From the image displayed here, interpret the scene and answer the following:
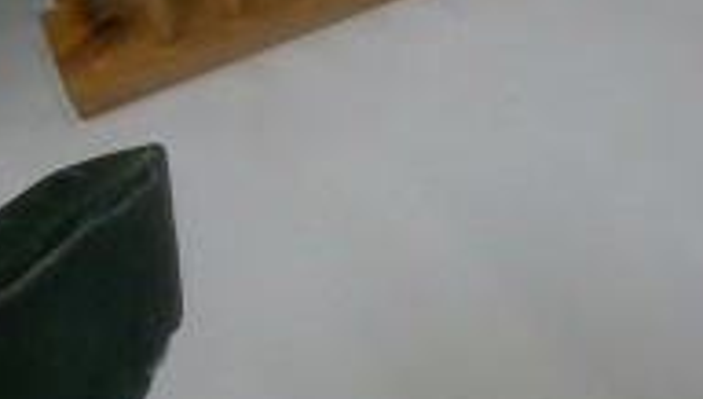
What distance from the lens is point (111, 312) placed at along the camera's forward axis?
7.9cm

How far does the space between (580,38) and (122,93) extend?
19.7 cm

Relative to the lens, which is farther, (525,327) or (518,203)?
(518,203)

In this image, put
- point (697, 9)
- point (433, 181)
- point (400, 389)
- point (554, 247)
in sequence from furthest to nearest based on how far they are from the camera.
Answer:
point (697, 9), point (433, 181), point (554, 247), point (400, 389)

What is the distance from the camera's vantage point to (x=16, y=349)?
67 millimetres

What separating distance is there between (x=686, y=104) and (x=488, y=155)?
84mm

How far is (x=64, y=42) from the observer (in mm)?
363

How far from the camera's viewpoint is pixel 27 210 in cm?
7.8

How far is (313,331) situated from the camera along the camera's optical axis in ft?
0.866

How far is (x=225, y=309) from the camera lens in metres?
0.276

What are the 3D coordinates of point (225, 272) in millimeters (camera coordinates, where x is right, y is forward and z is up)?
(-41, 286, -24)

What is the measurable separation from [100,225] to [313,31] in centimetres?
30.3

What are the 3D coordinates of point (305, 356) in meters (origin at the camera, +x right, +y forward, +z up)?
(-0.013, 0.258, -0.048)

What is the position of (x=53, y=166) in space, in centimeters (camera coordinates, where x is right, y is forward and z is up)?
(-11.5, 33.5, 1.4)

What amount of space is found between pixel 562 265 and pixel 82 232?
211 mm

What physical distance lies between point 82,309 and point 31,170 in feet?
0.924

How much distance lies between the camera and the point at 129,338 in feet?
0.270

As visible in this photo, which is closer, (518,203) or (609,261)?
(609,261)

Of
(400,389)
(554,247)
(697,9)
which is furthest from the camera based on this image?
(697,9)

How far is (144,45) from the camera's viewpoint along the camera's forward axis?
0.355 m

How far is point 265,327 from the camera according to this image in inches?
10.58

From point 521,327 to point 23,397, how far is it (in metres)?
0.200

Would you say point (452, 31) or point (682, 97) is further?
point (452, 31)
